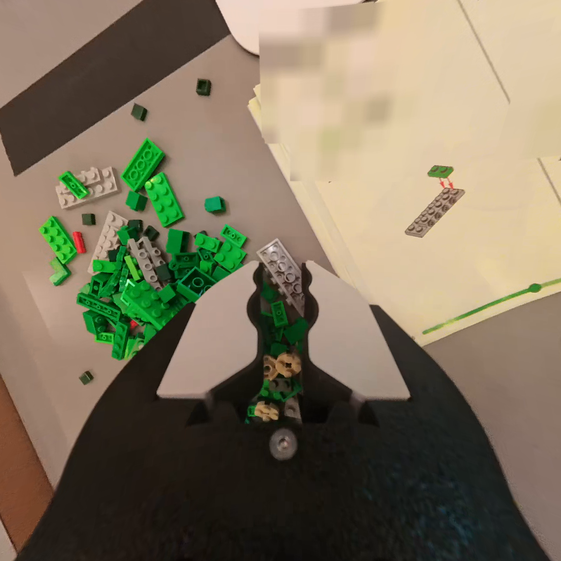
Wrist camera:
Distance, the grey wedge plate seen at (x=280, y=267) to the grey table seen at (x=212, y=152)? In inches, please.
3.4 inches.
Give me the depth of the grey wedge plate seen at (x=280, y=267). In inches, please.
5.7 inches.
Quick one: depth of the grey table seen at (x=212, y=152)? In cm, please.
15.0 centimeters.
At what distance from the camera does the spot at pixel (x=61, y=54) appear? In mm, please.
161 millimeters.
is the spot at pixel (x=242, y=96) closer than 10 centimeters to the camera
No.
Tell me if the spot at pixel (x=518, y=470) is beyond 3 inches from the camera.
Yes.
